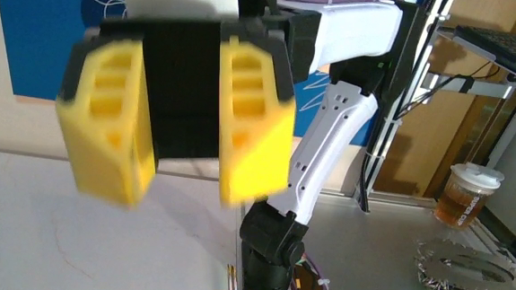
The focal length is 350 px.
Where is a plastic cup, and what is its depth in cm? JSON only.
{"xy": [471, 185], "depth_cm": 72.8}
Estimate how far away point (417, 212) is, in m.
0.821
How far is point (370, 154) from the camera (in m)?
0.769
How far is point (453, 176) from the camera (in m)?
0.761
